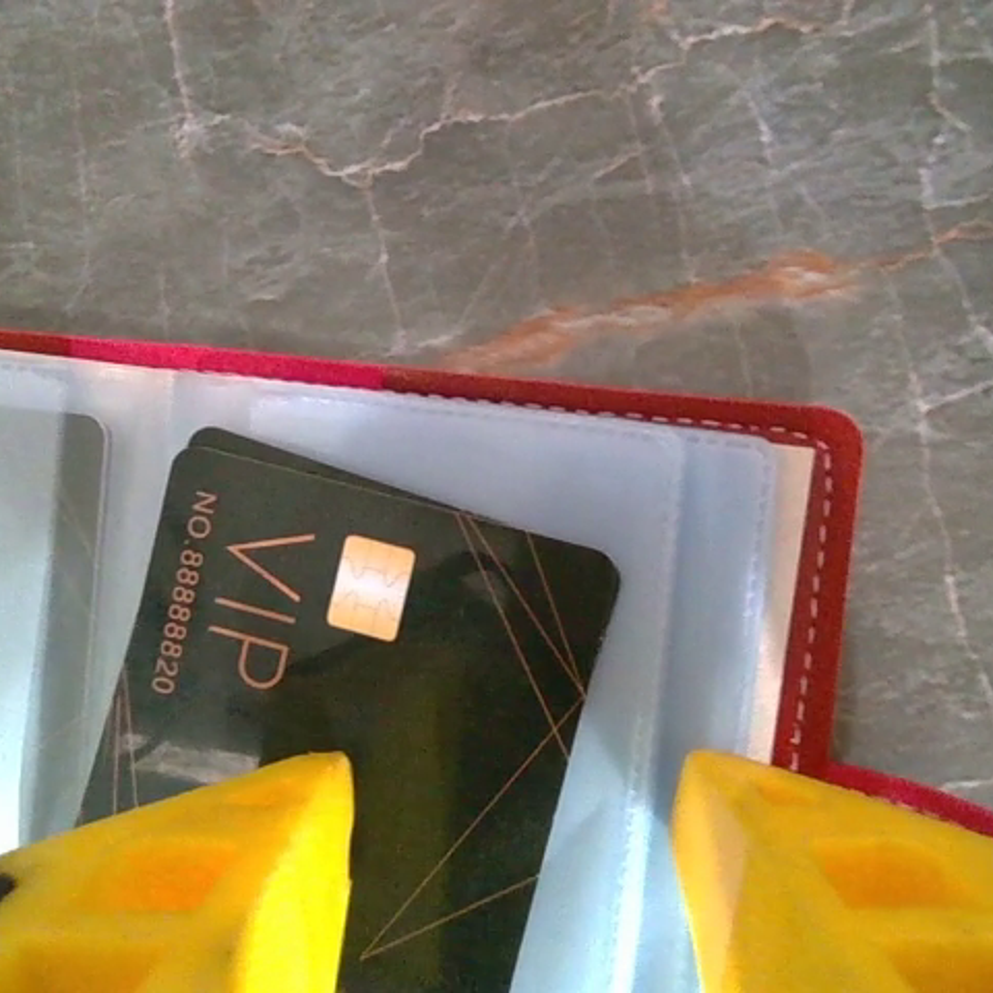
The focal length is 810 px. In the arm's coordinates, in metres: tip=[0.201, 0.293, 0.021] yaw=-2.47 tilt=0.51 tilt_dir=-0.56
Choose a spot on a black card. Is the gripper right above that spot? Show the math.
Black card: at (325, 615)
Going straight down, the gripper lands at: (527, 785)
Offset right in the image ≈ -0.024 m
Offset up in the image ≈ 0.020 m
Image right, in the arm's axes = (cos(yaw), sin(yaw)) = (cos(-2.47), sin(-2.47)) = (-0.783, -0.622)
Image up, in the arm's axes = (-sin(yaw), cos(yaw)) = (0.622, -0.783)
Move = offset right * image right + offset up * image up = -0.024 * (-0.783, -0.622) + 0.020 * (0.622, -0.783) = (0.031, -0.001) m
Target = tip + move = (0.201, 0.293) + (0.031, -0.001) = (0.232, 0.292) m
Length of the move = sqrt(0.031^2 + (-0.001)^2) = 0.031 m
Lined up (within 0.02 m)? 0.031 >= 0.02, so no
